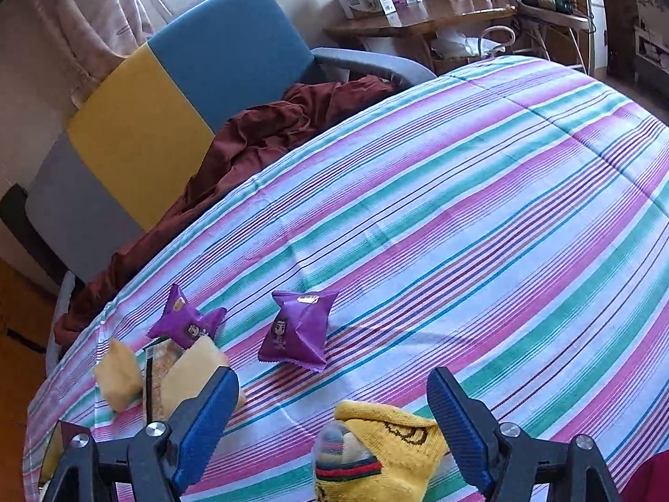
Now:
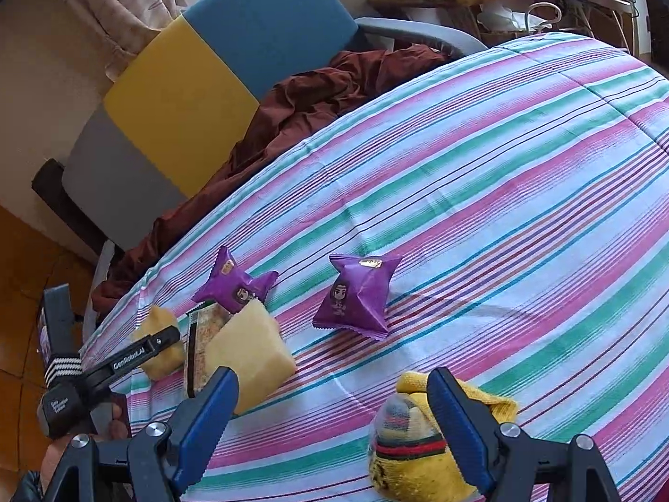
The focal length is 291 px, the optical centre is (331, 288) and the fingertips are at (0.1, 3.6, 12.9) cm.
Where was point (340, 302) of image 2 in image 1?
[280, 337]
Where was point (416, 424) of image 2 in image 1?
[350, 448]
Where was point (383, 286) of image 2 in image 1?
[320, 321]
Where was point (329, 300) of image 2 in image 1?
[271, 336]
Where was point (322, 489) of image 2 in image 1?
out of view
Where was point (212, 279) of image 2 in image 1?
[165, 315]
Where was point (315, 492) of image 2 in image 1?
out of view
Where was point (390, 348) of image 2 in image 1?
[330, 378]
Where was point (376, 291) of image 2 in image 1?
[314, 326]
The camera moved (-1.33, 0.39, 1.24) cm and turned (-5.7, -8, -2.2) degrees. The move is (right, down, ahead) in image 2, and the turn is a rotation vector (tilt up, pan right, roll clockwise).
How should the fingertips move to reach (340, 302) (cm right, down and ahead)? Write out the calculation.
Same point in image 1: (280, 337)
Lens distortion: small
Without the rotation = (280, 337) rotated by (5.7, 8, 2.2) degrees = (320, 306)
Disparity in x = 320 - 340 = -20 px
Pixels from centre = 320 - 331 = -11 px
Depth = (focal length * move right - pixels from centre * move ahead) / disparity = (291 * (-1.33) - (-11) * 1.24) / (-20) = (-387.03 - (-13.64)) / (-20) = -373.39 / (-20) = 18.7 cm
Right of the camera = (x - centre x) * depth / focal length = (340 - 331) * 18.7 / 291 = 0.6 cm
Down from the camera = (y - centre y) * depth / focal length = (302 - 288) * 18.7 / 291 = 0.9 cm
From the fingertips = (right, down, depth) - fingertips = (0.6, 0.9, 18.7) - (0.1, 3.6, 12.9) = (0.5, -2.7, 5.8) cm
Would the fingertips close on that exact spot? no
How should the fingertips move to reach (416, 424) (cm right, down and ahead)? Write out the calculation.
Same point in image 1: (350, 448)
Lens distortion: too large to triangulate
Depth by eye ~ 11.1 cm
Right of the camera ~ 3.6 cm
Down from the camera ~ 5.8 cm
From the fingertips = (right, down, depth) - fingertips = (3.6, 5.8, 11.1) - (0.1, 3.6, 12.9) = (3.5, 2.2, -1.8) cm
Would the fingertips close on that exact spot? maybe
